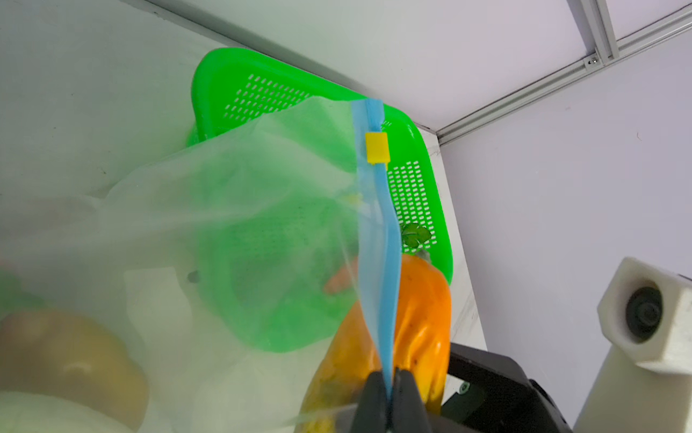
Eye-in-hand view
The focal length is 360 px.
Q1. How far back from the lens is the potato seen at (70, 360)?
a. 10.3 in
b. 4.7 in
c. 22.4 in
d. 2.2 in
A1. a. 10.3 in

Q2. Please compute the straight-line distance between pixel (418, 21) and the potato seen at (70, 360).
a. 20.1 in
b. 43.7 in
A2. a. 20.1 in

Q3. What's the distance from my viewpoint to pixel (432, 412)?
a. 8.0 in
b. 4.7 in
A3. b. 4.7 in

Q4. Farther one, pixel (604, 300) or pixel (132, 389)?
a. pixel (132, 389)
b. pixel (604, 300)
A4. a. pixel (132, 389)

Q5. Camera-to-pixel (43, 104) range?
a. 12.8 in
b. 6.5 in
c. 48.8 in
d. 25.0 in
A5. a. 12.8 in

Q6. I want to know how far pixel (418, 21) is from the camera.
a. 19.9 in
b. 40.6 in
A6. a. 19.9 in

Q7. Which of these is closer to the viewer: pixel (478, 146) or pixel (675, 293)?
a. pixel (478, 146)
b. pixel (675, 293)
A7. b. pixel (675, 293)

